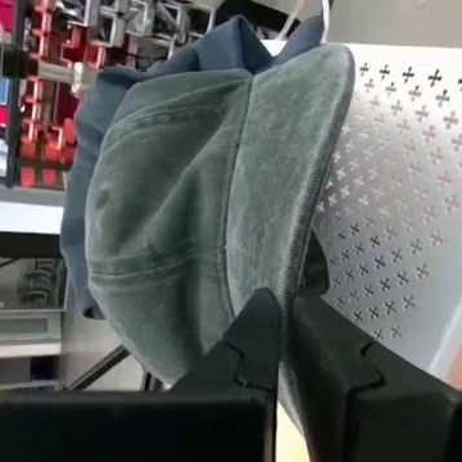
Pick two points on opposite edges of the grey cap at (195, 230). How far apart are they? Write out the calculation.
Actual size ≈ 13.2 cm
Edges: (154, 373), (241, 71)
Size in pixels = √((241 − 154)² + (373 − 71)²) = 314 px
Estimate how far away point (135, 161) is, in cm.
17.8
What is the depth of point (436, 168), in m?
0.18
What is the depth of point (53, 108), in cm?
212.8
